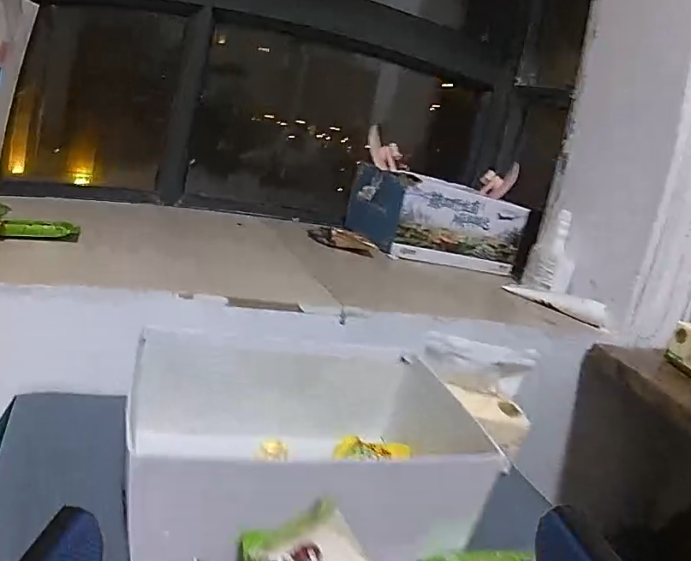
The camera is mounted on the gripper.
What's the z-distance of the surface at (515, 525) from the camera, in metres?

0.477m

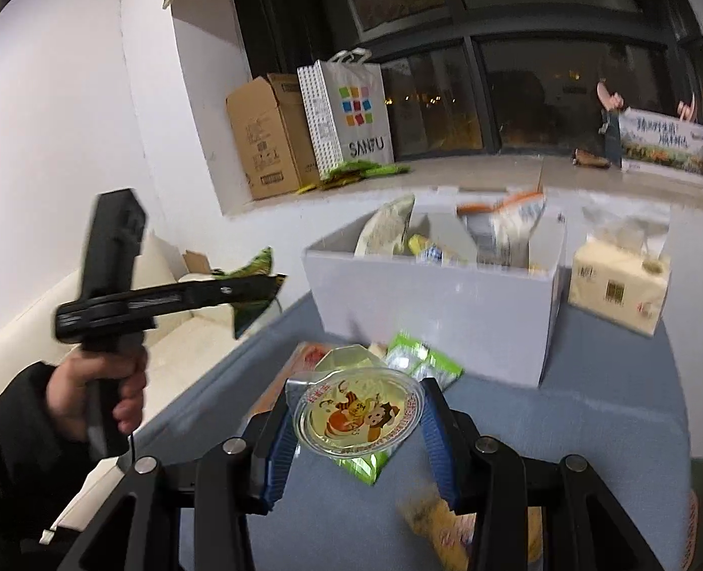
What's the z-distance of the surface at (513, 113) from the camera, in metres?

0.765m

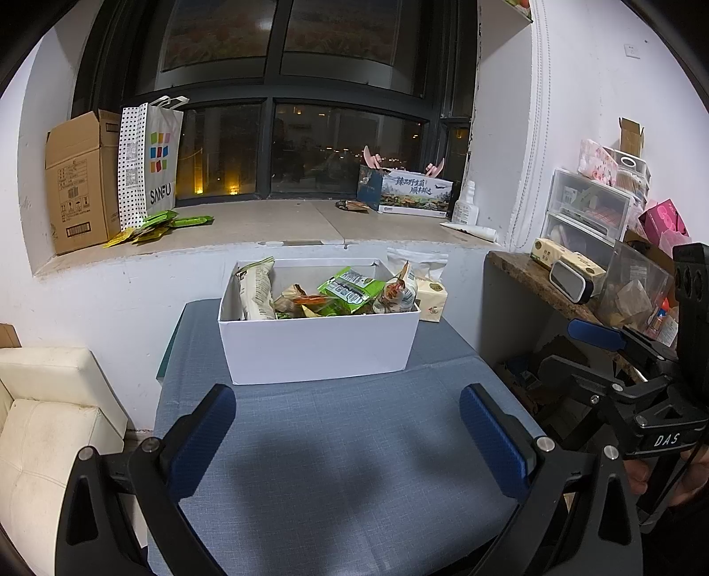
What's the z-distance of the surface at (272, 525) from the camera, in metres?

0.209m

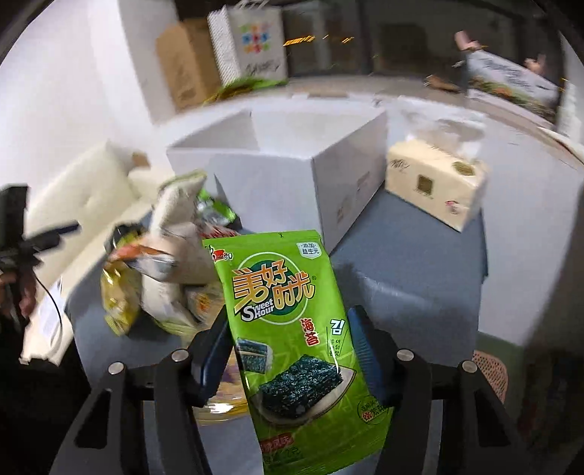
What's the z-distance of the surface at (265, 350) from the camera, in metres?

0.090m

